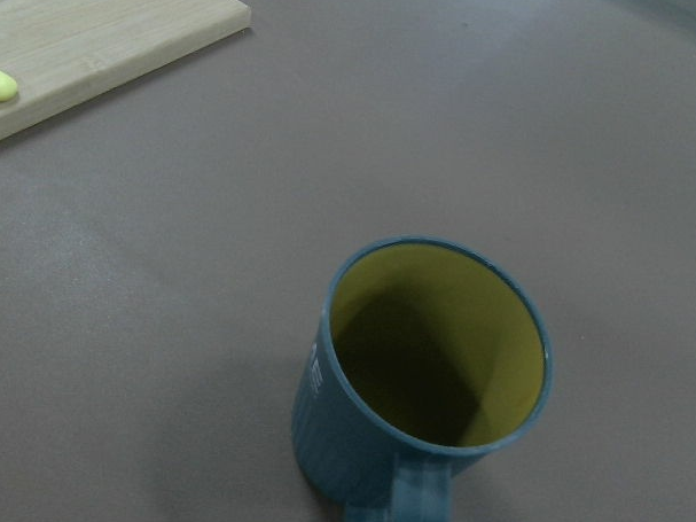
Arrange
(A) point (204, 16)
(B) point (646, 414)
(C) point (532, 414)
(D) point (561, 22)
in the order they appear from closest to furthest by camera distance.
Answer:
(C) point (532, 414) → (B) point (646, 414) → (A) point (204, 16) → (D) point (561, 22)

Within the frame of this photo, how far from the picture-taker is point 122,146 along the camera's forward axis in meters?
0.327

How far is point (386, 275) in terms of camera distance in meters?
0.216

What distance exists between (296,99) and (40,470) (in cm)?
28.5

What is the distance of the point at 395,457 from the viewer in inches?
6.37

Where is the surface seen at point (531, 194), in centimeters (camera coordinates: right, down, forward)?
(13.3, -4.8, 38.7)

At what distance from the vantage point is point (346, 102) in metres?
0.404

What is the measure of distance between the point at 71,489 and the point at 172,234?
0.446 feet

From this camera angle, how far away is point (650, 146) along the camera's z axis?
0.464m

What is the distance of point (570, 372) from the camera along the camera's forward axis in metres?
0.300

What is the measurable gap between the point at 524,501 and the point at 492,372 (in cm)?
8.0

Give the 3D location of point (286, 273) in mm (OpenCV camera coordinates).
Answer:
(-35, 7, 297)

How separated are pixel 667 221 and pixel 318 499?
0.336m

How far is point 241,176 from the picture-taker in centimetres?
33.4

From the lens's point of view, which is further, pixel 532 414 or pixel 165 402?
pixel 165 402

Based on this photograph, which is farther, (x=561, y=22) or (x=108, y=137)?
(x=561, y=22)

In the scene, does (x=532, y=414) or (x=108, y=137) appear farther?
(x=108, y=137)

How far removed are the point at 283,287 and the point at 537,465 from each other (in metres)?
0.157

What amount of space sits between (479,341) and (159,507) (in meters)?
0.146

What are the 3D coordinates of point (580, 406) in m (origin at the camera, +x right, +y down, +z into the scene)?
(0.126, 0.079, 0.288)

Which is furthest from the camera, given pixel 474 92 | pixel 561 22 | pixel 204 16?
pixel 561 22

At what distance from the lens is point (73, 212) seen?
289 millimetres

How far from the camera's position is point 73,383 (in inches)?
9.27
